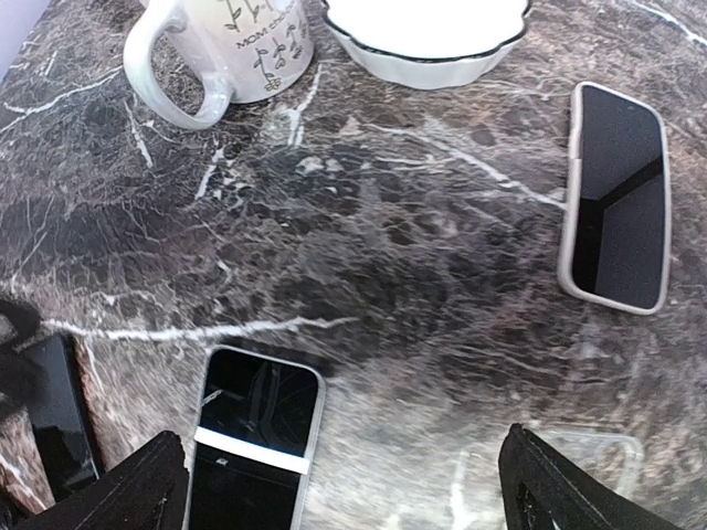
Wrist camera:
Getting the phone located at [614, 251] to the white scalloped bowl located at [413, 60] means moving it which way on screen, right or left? left
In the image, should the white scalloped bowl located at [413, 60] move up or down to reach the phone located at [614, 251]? down
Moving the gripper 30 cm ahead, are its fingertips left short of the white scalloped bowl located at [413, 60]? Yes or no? No.
